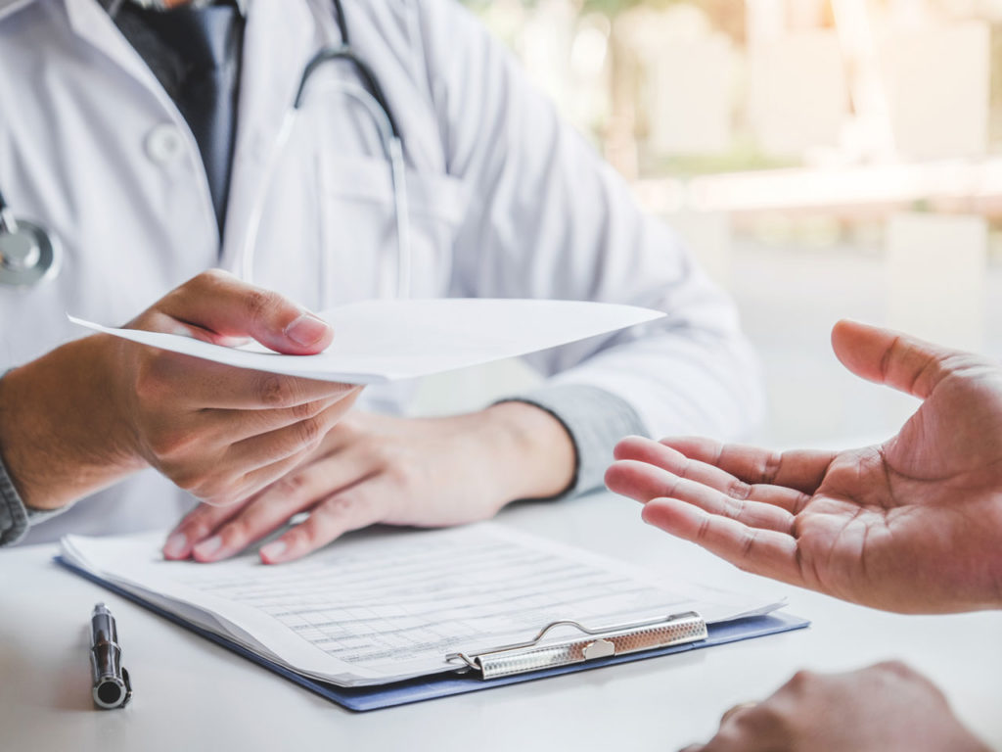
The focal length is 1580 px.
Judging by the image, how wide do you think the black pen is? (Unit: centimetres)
1.4 cm.
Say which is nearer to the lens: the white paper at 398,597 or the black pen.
The black pen.
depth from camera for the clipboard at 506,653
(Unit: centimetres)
71.9 cm.
